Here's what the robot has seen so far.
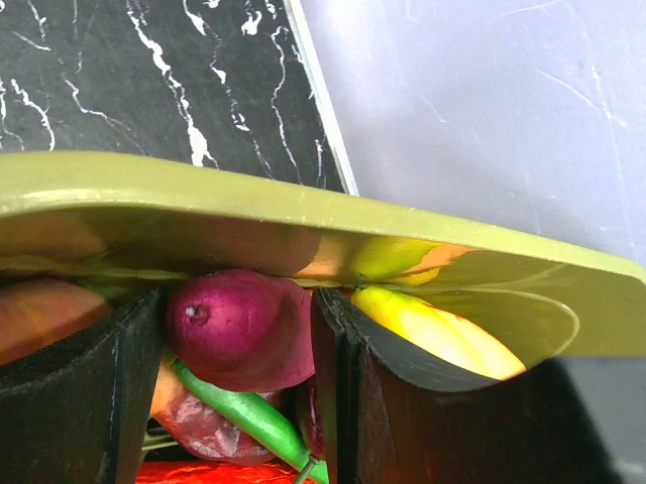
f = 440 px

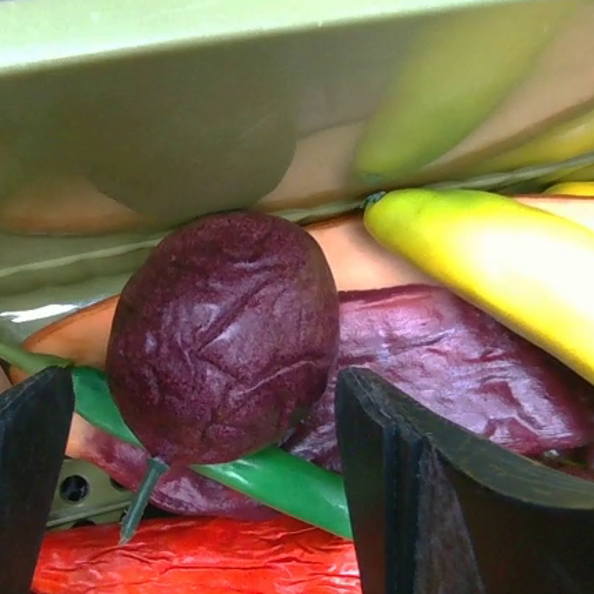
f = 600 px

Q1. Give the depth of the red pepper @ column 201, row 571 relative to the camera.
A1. About 0.182 metres

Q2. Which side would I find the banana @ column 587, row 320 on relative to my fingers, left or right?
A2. Right

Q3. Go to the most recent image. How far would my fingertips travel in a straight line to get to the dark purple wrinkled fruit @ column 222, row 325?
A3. About 0.030 metres

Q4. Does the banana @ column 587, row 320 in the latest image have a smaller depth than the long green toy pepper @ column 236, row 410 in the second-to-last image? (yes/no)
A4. Yes

